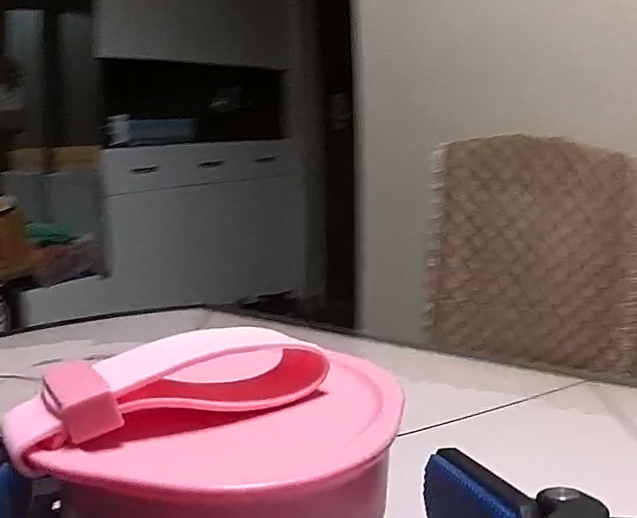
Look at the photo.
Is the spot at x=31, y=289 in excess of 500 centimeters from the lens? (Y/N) N
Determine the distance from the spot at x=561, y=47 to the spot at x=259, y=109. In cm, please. 218.4 centimeters
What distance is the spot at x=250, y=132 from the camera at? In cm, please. 324.5 centimeters
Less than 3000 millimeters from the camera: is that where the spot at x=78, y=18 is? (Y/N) Y
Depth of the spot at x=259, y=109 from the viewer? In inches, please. 127.8 inches
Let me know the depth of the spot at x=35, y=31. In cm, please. 238.9 centimeters
